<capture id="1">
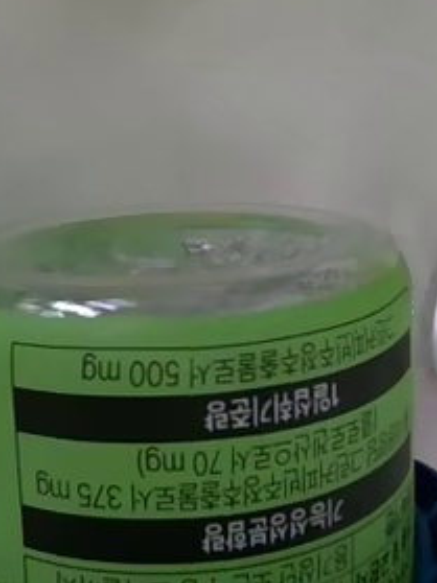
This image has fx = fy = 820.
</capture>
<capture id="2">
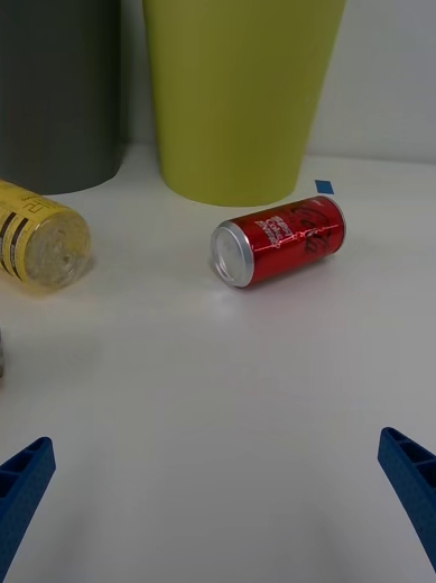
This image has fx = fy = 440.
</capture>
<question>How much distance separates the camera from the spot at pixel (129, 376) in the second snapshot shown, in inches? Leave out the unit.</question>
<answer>10.7</answer>
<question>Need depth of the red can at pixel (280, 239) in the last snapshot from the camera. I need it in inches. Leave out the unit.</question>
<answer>13.2</answer>
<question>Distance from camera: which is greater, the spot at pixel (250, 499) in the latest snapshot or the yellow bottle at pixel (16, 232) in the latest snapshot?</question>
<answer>yellow bottle at pixel (16, 232) in the latest snapshot</answer>
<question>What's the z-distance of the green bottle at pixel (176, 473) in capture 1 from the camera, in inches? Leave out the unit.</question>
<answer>3.6</answer>
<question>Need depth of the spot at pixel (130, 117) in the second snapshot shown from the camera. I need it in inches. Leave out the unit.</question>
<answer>22.4</answer>
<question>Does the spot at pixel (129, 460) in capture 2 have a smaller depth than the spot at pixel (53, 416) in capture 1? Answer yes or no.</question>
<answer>No.</answer>
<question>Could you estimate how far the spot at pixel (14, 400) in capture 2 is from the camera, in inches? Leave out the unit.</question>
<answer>9.9</answer>
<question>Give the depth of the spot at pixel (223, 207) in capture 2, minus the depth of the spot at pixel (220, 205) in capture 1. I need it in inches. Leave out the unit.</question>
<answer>11.9</answer>
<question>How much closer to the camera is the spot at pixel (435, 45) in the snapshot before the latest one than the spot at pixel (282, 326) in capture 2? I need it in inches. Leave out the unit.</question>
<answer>5.5</answer>
